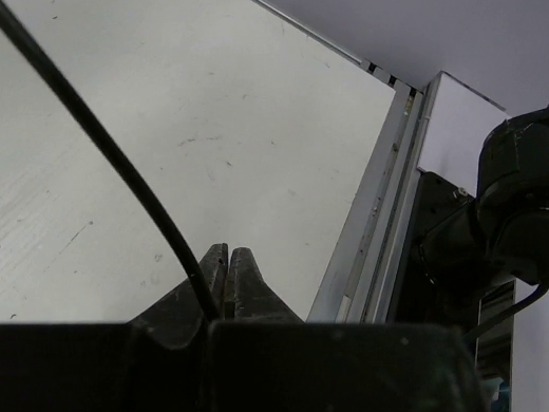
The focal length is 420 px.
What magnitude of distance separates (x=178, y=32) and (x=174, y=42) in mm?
18

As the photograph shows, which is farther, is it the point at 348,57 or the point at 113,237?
the point at 348,57

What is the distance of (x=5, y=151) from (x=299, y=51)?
307 mm

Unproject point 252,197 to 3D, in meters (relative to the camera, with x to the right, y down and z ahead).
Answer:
(-0.017, -0.007, 0.320)

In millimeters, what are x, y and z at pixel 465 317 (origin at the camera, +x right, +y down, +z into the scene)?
(147, 86, 329)

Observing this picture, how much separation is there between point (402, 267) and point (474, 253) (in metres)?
0.056

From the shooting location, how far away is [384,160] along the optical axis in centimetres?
42.4

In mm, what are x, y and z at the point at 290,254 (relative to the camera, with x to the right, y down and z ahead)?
(12, 35, 306)

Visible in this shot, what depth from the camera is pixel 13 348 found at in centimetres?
3.1

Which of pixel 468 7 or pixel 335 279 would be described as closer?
pixel 335 279

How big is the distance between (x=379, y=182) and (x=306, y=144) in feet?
0.269

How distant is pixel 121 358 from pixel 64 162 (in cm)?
27.3

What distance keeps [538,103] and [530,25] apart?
101mm

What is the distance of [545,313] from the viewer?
0.385 m

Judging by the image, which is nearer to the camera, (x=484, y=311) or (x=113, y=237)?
(x=113, y=237)

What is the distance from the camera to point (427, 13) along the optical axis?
482mm

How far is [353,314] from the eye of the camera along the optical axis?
0.311m

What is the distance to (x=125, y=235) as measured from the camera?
10.33 inches

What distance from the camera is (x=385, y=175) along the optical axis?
41.1 centimetres

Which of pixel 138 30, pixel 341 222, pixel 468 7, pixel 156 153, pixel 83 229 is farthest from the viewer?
pixel 468 7

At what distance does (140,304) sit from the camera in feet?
0.799

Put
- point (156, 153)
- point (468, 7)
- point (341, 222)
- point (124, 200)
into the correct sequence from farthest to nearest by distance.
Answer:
point (468, 7) → point (341, 222) → point (156, 153) → point (124, 200)

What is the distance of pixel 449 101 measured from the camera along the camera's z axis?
1.648 ft
